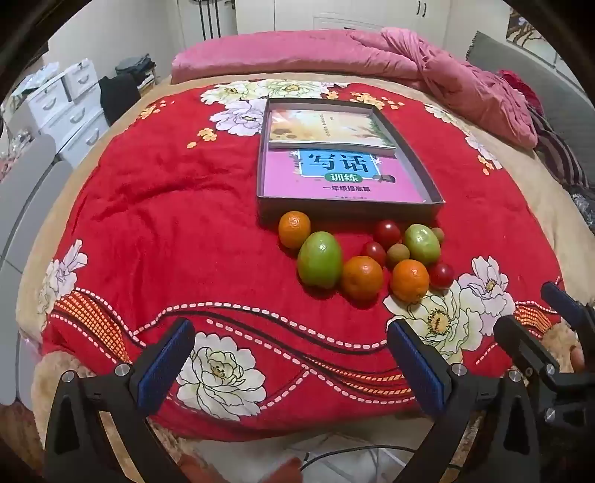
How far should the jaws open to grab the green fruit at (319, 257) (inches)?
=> 1.6 inches
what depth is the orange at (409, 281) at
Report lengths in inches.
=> 7.8 inches
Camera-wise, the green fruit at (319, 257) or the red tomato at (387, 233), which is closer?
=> The green fruit
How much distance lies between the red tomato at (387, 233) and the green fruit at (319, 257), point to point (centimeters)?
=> 8.9 centimeters
